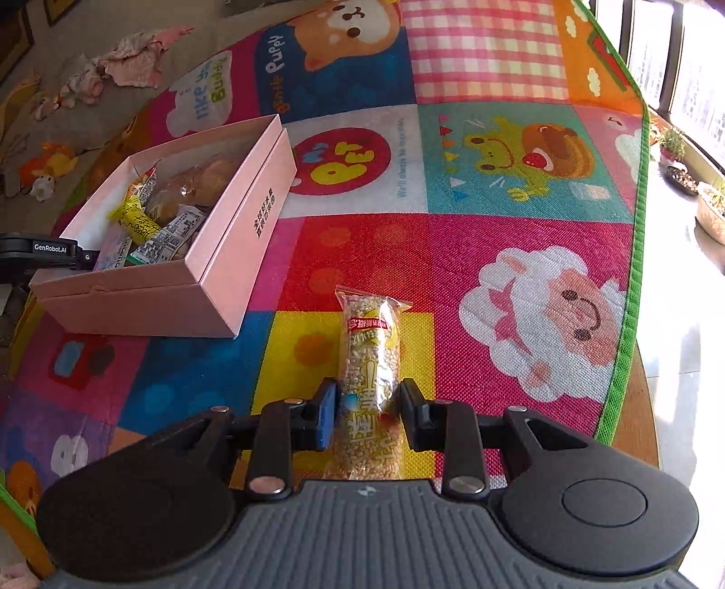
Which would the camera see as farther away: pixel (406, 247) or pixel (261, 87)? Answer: pixel (261, 87)
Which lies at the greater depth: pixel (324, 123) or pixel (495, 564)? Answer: pixel (324, 123)
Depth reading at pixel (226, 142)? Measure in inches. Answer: 11.3
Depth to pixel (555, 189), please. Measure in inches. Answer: 10.3
